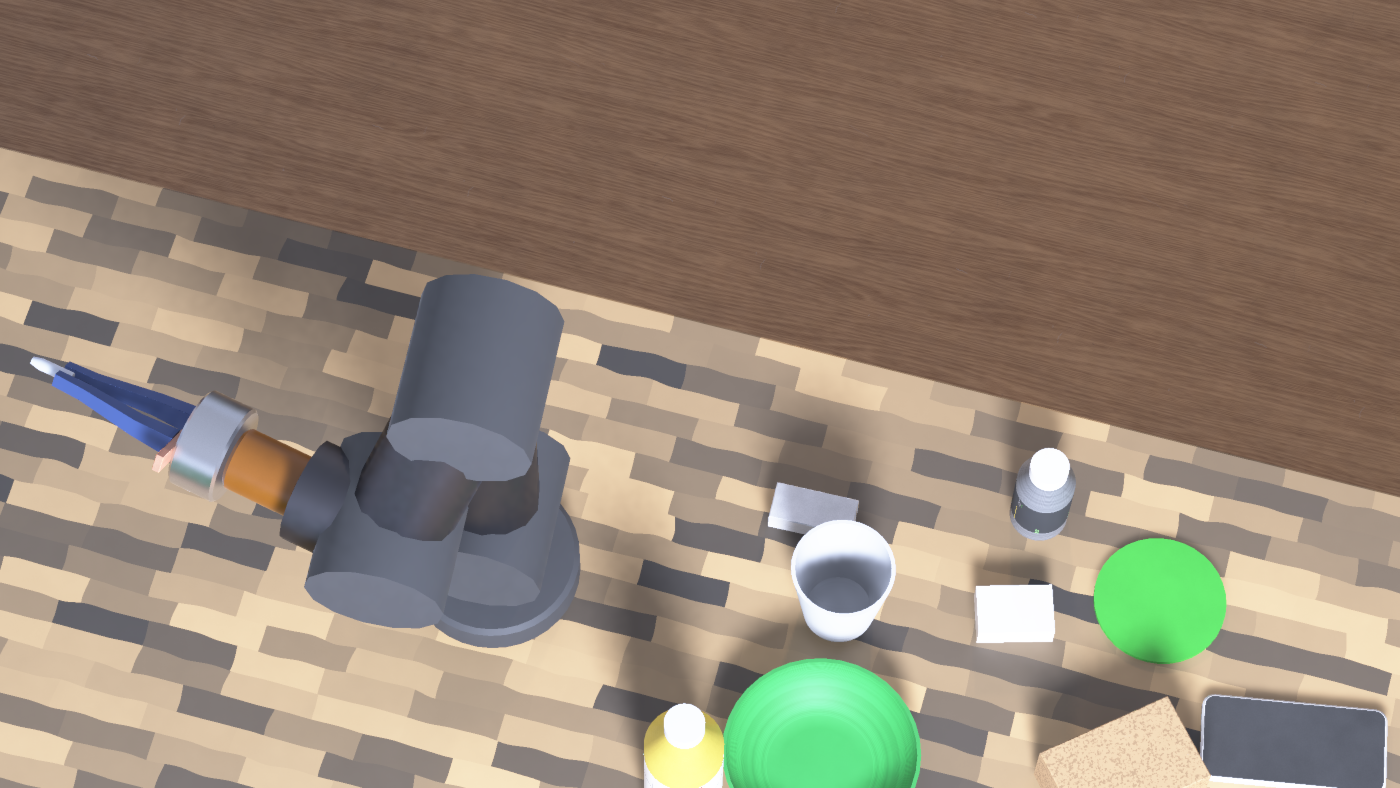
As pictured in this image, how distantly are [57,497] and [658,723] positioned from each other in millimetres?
542

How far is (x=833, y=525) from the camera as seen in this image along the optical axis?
2.900 m

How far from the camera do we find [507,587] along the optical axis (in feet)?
9.332

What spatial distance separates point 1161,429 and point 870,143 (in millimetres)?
422

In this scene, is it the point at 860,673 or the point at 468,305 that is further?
the point at 860,673

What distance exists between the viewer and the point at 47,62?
12.761ft

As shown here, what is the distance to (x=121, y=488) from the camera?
299.7 cm

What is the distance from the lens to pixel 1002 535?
298.9cm

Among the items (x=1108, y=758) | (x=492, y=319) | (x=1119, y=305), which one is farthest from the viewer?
(x=1119, y=305)

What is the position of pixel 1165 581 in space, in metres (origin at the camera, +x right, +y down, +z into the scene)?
(0.364, 0.147, 2.970)

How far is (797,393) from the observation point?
3037 millimetres

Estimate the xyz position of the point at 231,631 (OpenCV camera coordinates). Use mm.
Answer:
(-364, 184, 2949)

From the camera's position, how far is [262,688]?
115.34 inches

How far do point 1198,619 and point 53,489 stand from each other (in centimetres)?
90.4

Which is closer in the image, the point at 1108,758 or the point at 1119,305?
the point at 1108,758

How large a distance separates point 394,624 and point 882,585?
0.393 m

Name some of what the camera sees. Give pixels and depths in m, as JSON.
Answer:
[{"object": "box", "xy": [808, 508], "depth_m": 2.974}, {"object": "coaster", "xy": [1159, 601], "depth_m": 2.963}]

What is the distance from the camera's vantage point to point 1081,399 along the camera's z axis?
3.748m
